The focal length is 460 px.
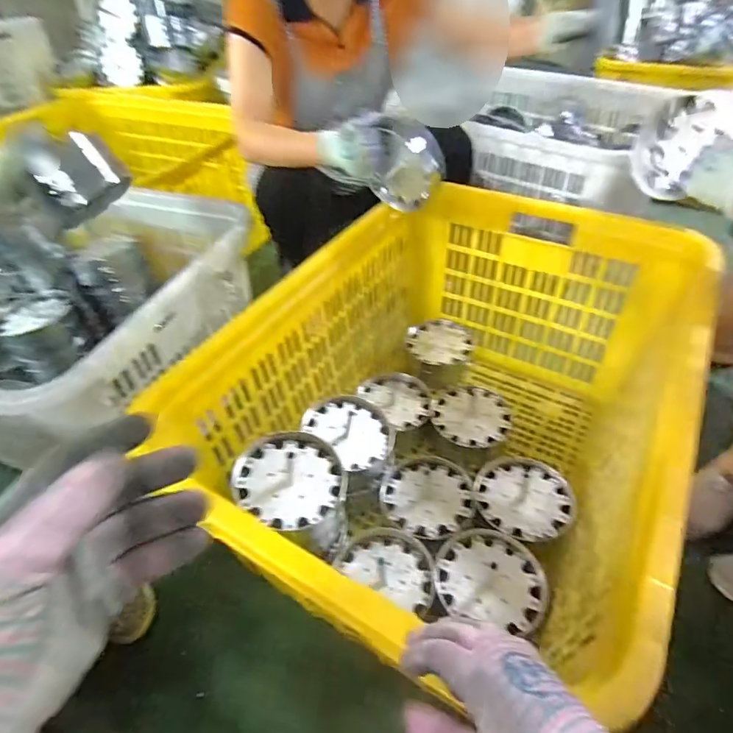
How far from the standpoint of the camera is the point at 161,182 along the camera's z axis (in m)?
1.165

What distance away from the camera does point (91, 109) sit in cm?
155.0

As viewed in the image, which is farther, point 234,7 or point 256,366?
point 234,7

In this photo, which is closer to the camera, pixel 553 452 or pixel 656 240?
pixel 656 240

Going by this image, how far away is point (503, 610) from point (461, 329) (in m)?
0.626

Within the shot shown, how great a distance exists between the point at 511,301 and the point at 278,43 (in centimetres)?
73.9

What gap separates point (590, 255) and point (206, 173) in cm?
99.5

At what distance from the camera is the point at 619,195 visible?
1.399 m

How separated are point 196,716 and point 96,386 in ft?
1.594

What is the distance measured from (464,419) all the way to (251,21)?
89.6cm

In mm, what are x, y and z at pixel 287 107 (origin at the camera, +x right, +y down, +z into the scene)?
(-176, -577, 1023)

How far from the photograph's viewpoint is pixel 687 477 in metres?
0.454

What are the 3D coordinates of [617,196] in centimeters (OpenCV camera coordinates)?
(76.6, -51.7, 140.2)

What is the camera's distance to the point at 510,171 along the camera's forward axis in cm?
129.3

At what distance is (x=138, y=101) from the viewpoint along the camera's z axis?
5.362 ft

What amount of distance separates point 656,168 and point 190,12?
6.535 feet

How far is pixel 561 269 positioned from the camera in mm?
948

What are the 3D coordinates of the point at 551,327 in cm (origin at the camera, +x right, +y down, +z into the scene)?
(41.8, -8.9, 103.8)

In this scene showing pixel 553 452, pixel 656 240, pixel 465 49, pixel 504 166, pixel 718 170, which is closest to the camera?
pixel 718 170

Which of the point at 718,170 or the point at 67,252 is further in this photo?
the point at 67,252

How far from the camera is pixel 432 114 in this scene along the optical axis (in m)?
1.781

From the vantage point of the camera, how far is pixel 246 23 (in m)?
0.902

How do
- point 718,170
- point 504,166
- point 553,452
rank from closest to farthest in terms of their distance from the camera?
point 718,170 → point 553,452 → point 504,166
